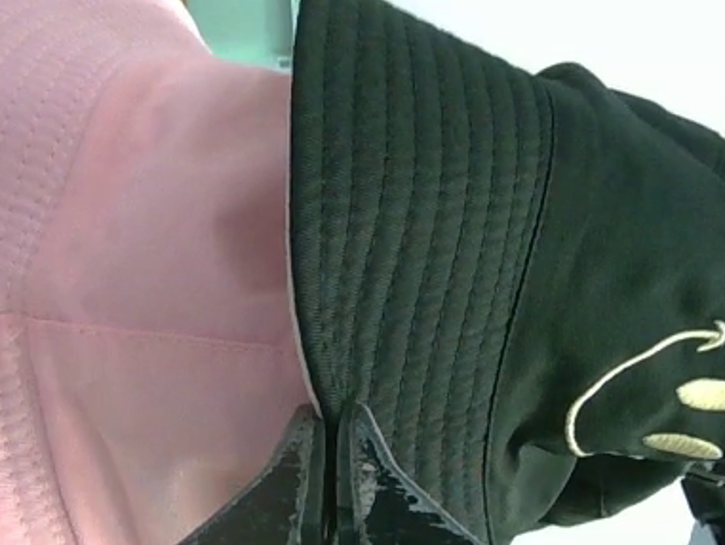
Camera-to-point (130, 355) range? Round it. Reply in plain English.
6 inches, roughly.
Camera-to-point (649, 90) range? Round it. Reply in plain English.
34 inches, roughly.
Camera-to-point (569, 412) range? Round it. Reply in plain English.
7 inches, roughly.
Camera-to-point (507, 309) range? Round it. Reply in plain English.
6 inches, roughly.
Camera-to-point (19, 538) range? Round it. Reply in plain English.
6 inches, roughly.
